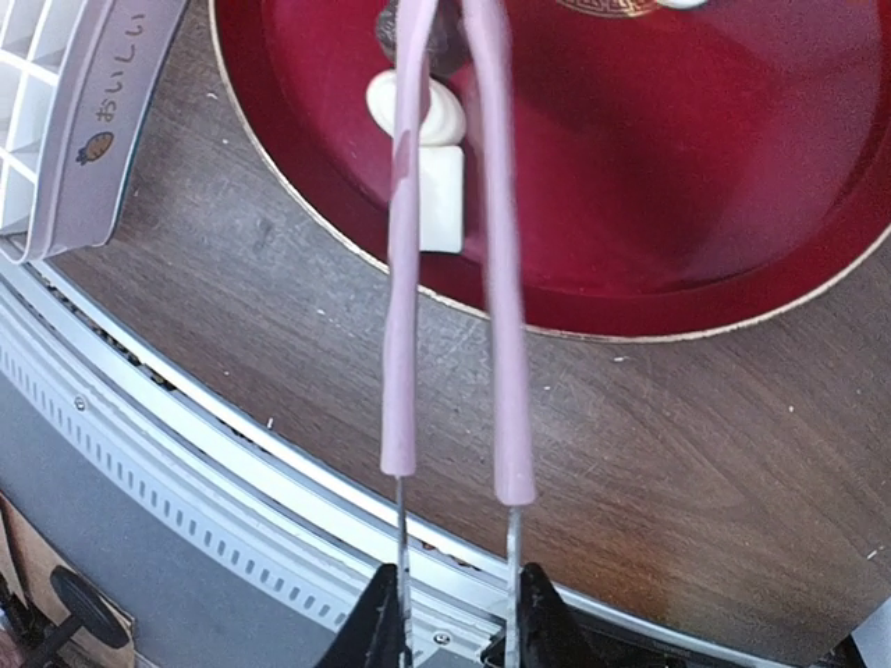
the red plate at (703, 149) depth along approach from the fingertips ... 101 millimeters
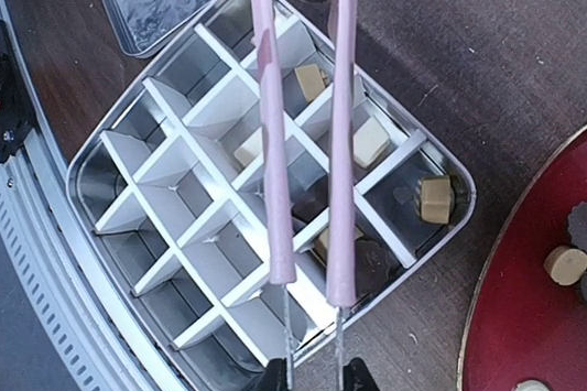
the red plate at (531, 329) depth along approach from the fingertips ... 72 millimeters
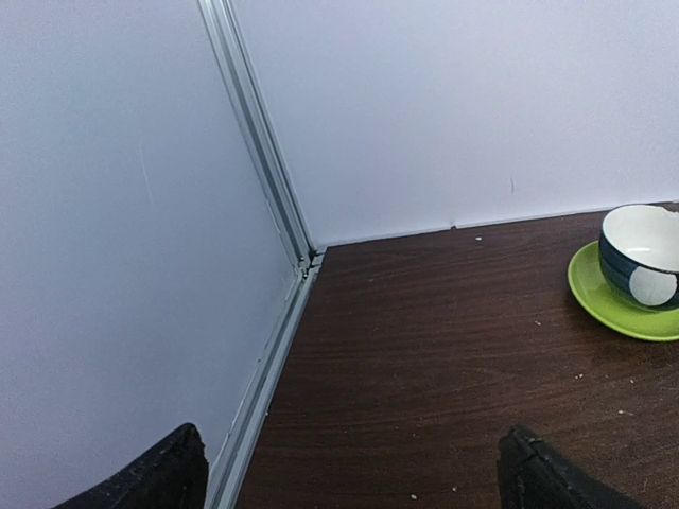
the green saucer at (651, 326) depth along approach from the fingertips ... 124 millimeters
